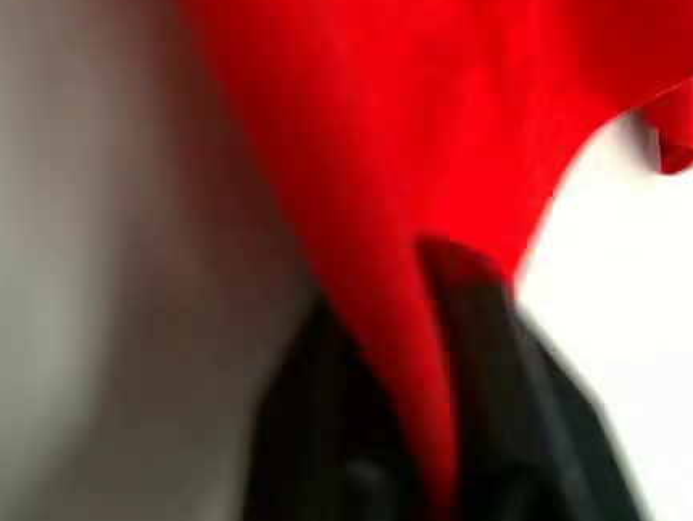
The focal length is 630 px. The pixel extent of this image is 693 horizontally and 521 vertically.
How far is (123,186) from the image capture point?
0.07 meters

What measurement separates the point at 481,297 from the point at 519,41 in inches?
3.13

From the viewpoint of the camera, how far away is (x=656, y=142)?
225mm

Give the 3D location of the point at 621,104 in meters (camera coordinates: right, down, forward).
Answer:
(0.075, -0.042, 0.168)

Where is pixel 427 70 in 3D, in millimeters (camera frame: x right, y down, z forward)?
(14, -32, 103)

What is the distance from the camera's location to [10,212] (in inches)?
2.42

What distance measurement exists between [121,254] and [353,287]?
1.00 inches

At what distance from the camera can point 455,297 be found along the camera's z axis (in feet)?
0.21

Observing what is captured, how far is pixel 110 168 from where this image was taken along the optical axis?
0.07 meters

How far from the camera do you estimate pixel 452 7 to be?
0.357ft

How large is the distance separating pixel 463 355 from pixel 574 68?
12.4 centimetres

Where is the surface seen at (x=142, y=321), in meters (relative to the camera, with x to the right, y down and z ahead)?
(-0.022, 0.007, 0.069)

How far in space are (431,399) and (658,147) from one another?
20.6cm

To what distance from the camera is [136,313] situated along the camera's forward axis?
6.9 centimetres

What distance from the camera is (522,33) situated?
12.6 centimetres

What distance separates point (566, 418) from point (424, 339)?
1.5 cm

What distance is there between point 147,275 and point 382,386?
2.9 cm

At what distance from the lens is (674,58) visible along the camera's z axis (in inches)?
6.25
